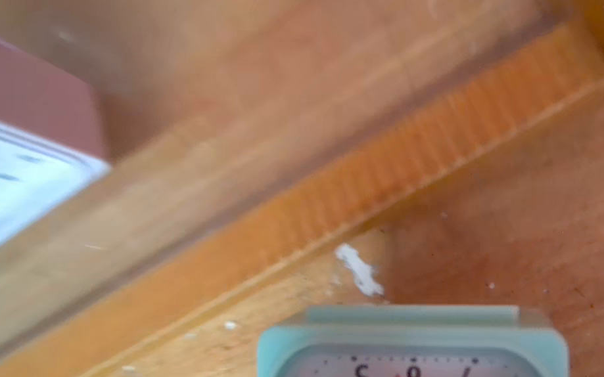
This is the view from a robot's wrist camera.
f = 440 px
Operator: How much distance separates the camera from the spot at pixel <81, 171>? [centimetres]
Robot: Estimated at 16.7cm.
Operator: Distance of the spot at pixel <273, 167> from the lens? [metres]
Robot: Around 0.165m.
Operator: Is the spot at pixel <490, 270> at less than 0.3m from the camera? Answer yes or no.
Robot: Yes.
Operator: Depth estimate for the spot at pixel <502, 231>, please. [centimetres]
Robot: Around 12.8cm.
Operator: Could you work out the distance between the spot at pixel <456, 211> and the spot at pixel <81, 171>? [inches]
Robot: I'd say 4.8in.
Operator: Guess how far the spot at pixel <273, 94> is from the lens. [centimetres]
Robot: Depth: 16.9cm.
